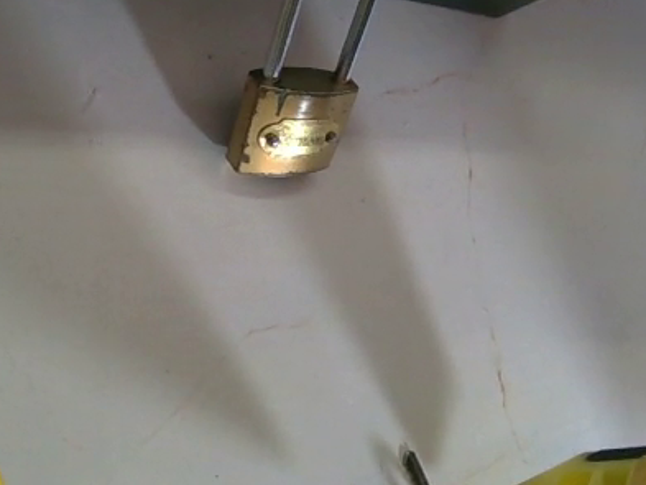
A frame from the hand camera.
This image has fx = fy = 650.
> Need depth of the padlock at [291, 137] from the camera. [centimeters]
16.5
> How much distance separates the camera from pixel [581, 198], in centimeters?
27.1
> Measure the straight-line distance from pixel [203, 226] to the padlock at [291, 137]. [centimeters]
3.2
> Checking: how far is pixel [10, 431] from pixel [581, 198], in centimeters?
22.8
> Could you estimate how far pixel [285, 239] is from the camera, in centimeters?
18.2
